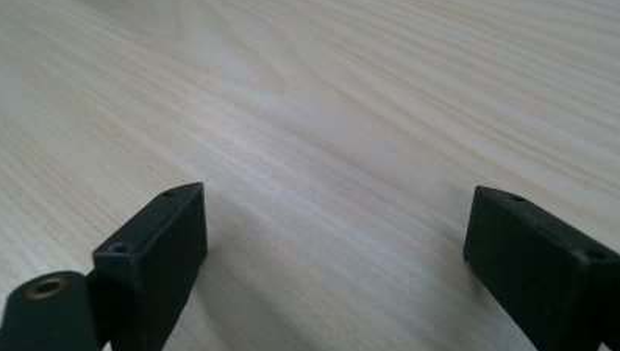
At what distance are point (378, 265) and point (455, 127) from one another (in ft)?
0.204

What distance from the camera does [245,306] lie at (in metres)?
0.096

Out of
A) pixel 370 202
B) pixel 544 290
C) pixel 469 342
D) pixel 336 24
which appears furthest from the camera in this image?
pixel 336 24

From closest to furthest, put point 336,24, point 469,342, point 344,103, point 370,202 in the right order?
point 469,342, point 370,202, point 344,103, point 336,24

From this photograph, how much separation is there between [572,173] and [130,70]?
0.173m

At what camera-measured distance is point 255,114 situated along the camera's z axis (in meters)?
0.129

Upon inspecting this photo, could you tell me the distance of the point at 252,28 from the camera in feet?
0.505

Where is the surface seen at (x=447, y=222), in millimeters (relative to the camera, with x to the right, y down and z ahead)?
(44, 15, 109)

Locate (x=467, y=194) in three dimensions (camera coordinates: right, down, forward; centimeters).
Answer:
(5.3, 0.6, 11.4)

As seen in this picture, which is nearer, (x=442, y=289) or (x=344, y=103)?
(x=442, y=289)

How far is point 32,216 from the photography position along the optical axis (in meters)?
0.108

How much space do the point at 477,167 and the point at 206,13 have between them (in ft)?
0.447

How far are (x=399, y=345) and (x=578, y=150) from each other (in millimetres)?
97

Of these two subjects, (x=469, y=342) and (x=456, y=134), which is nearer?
(x=469, y=342)

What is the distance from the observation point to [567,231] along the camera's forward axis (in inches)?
2.57

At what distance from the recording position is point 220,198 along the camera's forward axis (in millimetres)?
112

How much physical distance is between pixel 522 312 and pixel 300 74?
110 millimetres

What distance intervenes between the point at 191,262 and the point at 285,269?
31 millimetres

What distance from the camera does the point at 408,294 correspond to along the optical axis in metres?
0.098

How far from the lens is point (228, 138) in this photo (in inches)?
4.88

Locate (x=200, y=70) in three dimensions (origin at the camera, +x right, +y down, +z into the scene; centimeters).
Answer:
(-4.6, -4.4, 14.1)

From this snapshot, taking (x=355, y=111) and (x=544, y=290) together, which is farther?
(x=355, y=111)

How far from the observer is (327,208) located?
111 millimetres
